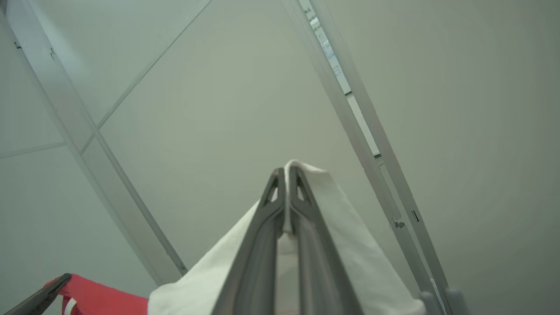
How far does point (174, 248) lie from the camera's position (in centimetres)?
102.8

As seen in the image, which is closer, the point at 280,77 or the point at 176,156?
the point at 280,77

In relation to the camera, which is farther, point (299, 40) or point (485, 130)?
point (299, 40)

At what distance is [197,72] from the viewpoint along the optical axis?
0.705 meters

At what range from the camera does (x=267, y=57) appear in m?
0.600

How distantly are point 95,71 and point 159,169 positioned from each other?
0.490 meters

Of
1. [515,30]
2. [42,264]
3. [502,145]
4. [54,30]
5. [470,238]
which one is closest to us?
[515,30]

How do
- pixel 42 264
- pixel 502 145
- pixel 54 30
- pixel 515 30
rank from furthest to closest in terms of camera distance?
pixel 54 30 > pixel 42 264 > pixel 502 145 > pixel 515 30

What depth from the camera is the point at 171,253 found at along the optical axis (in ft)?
3.354

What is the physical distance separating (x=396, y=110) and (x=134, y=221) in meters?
1.135

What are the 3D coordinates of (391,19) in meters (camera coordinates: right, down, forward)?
(0.249, -0.304, 0.466)

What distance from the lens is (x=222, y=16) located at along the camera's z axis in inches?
24.37

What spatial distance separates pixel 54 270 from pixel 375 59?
1.181m

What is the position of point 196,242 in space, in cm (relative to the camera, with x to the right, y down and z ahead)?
(-36.4, 37.7, 94.9)

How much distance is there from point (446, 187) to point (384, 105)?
0.251m

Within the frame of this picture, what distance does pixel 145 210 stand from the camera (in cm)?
100.5

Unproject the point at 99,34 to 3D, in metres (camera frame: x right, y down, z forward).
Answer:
(-0.701, -0.479, 0.808)

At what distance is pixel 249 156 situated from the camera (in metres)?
0.718

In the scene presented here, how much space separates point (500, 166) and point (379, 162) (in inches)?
9.82

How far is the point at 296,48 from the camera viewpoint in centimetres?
56.3

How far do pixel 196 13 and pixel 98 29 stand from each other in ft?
1.614

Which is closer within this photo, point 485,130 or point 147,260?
point 485,130

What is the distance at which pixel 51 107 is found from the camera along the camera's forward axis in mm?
885
